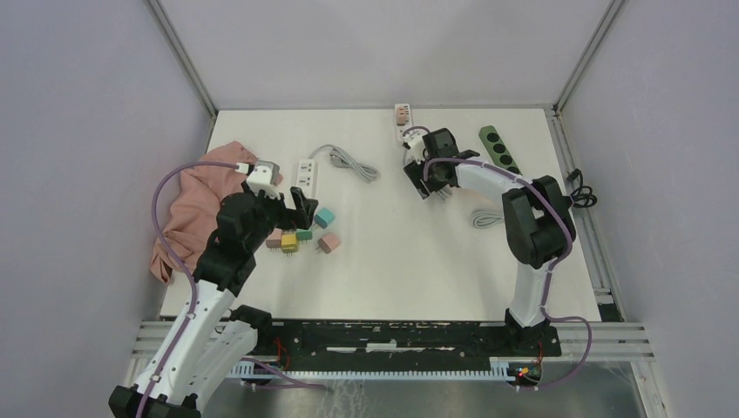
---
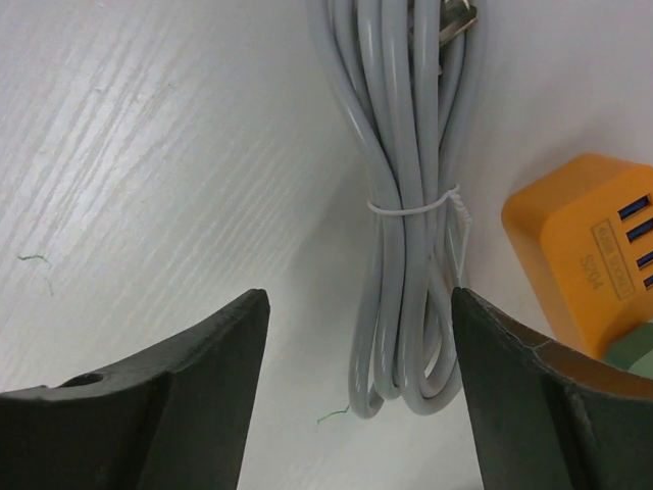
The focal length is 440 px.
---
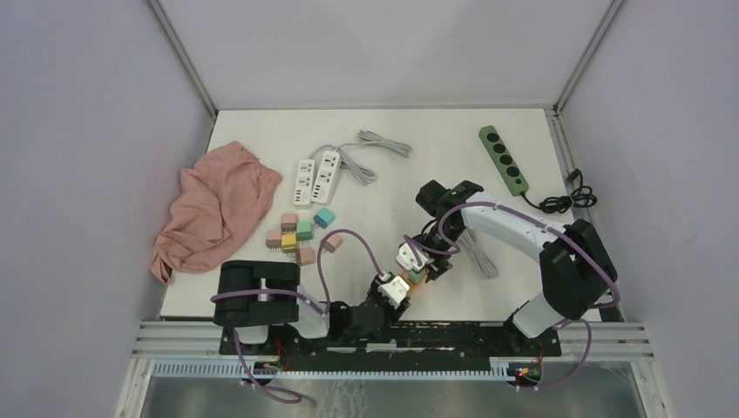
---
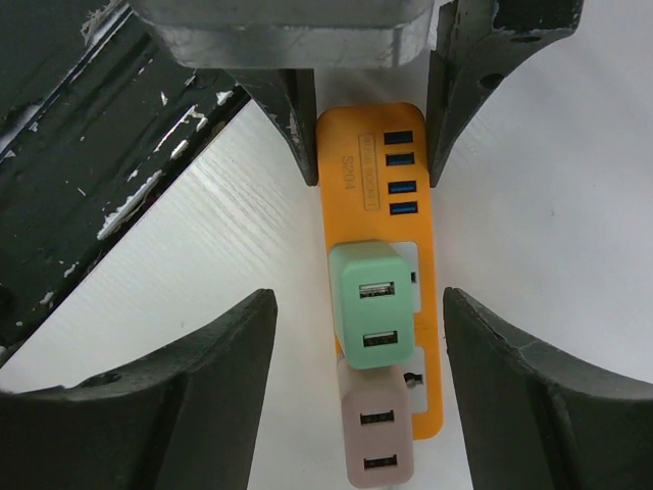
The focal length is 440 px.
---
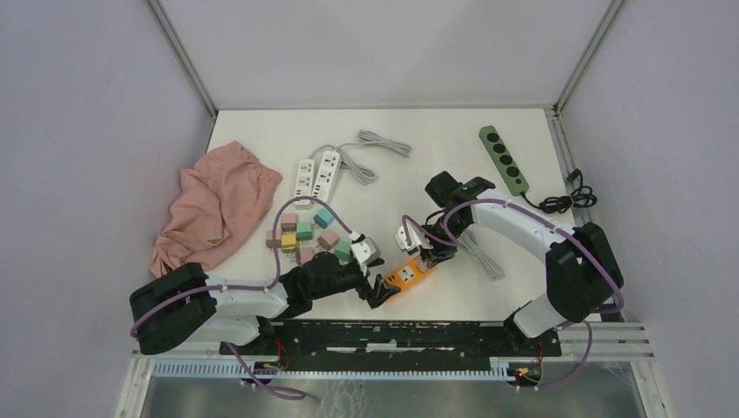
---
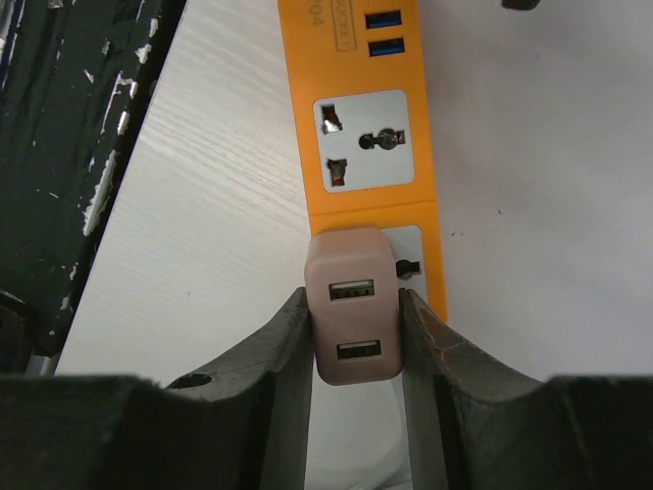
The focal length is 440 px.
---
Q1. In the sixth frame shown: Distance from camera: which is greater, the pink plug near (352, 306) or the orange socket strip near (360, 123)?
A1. the orange socket strip

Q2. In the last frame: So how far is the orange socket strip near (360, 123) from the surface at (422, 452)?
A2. 11.0 cm

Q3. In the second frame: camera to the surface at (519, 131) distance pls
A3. 16.6 cm

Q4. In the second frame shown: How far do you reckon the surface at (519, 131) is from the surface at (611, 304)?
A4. 7.5 cm

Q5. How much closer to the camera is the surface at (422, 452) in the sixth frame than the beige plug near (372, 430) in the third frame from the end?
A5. 6.7 cm

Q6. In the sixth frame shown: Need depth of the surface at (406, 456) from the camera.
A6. 24.1 cm

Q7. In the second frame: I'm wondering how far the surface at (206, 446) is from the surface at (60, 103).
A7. 12.7 cm

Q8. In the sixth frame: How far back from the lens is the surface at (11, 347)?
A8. 25.1 cm

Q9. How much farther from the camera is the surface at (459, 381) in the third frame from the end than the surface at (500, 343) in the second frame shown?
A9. 2.9 cm

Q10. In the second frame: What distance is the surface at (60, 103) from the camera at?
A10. 15.6 cm

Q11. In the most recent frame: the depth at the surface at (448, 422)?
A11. 6.4 cm

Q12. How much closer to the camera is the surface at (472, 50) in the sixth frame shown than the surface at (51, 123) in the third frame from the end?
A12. 3.3 cm

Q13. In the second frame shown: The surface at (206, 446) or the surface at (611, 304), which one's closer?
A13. the surface at (206, 446)

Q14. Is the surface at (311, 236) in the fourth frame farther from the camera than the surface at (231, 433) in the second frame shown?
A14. yes

